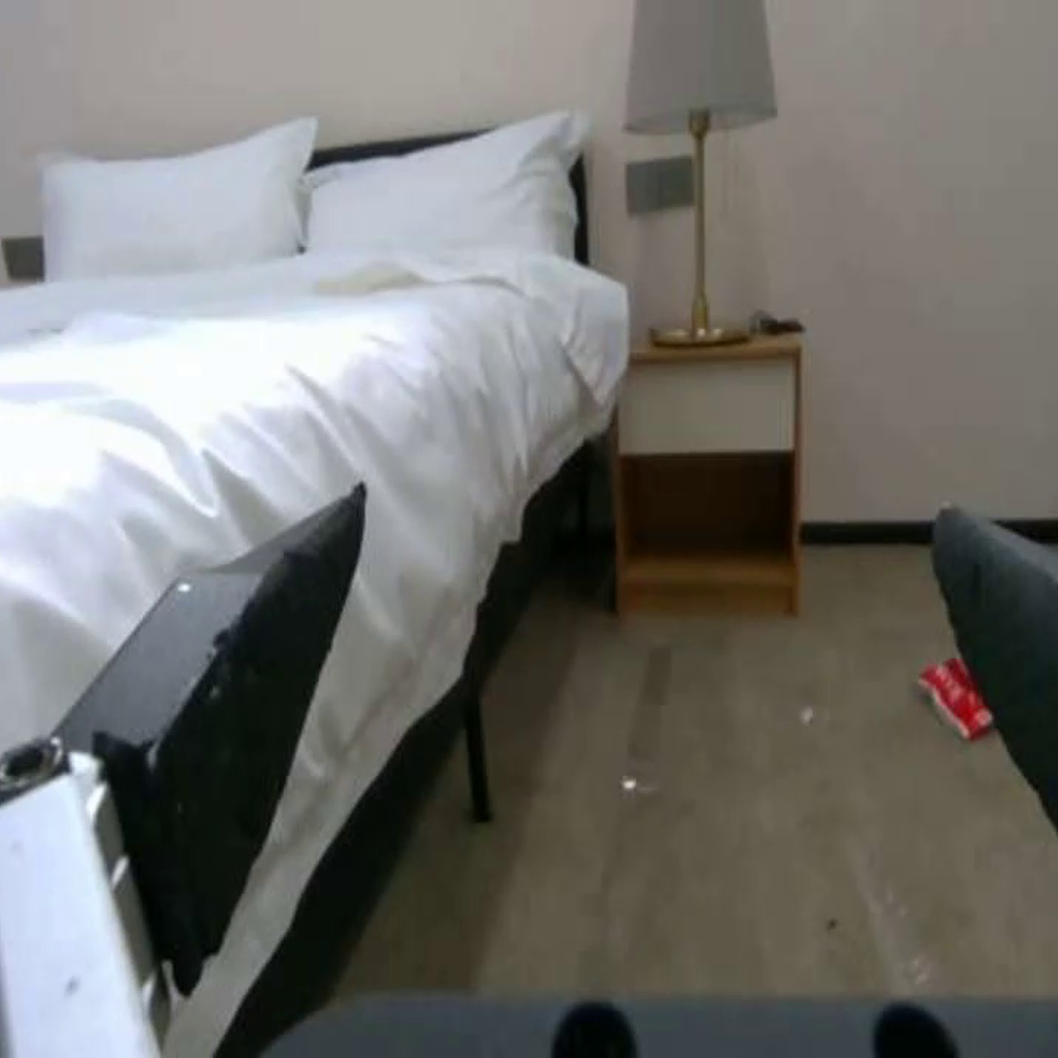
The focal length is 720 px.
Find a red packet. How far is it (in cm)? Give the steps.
Position in the image: (961, 717)
Edge pixels: (936, 665), (977, 736)
Size in pixels = sqrt((977 - 936)^2 + (736 - 665)^2) = 82 px
Real size: about 13.9 cm
Depth = focal length * real size / size in pixels = 720 * 13.9 / 82 = 122.0 cm
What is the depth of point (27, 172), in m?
2.128
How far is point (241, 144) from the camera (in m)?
1.797
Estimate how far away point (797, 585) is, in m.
1.559
